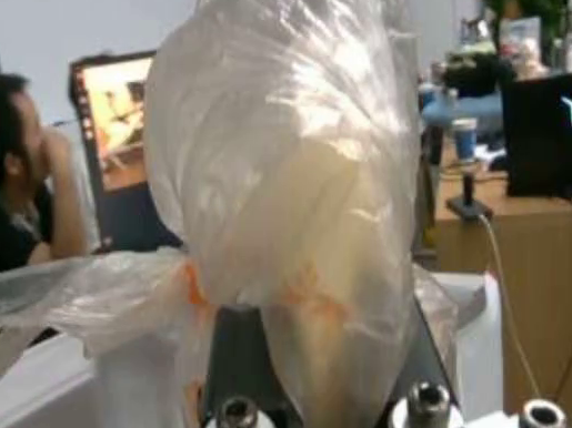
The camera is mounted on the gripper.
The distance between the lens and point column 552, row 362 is 147.9 centimetres.
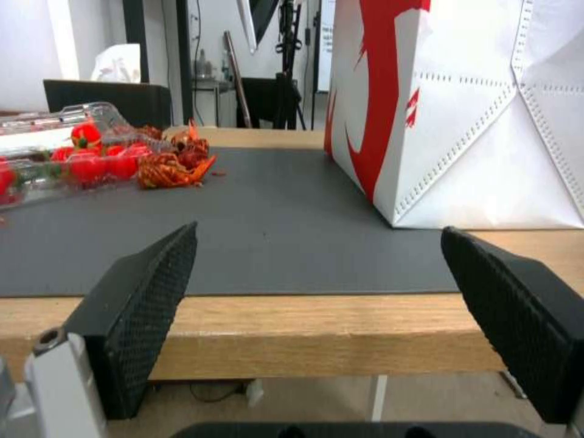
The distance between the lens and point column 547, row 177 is 24.1 centimetres.
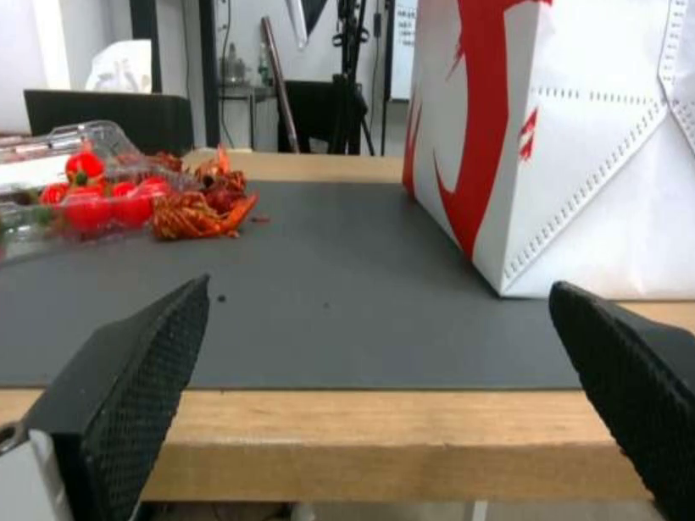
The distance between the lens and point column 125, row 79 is 69.2 centimetres.
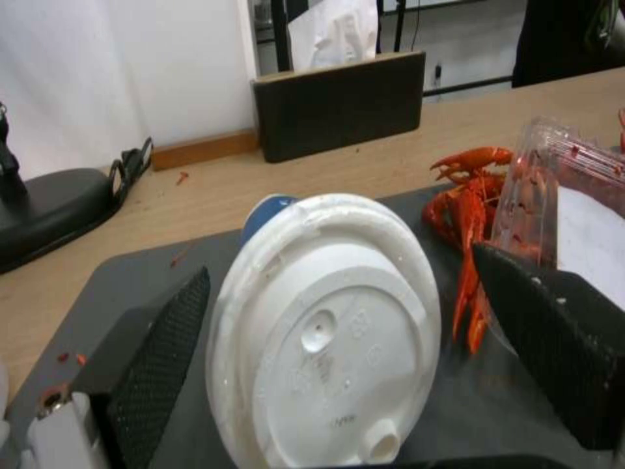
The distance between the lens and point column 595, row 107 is 44.2 centimetres.
